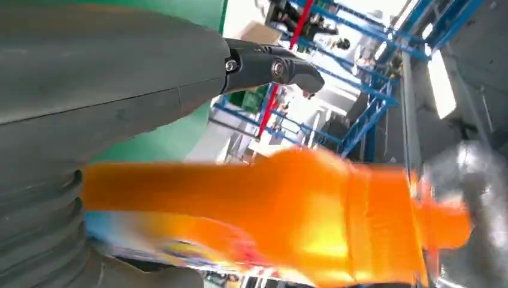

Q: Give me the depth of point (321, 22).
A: 3.87 m
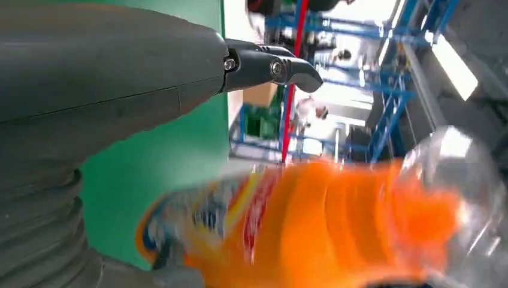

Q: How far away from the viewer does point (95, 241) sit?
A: 0.37 m
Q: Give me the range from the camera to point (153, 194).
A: 0.51 m
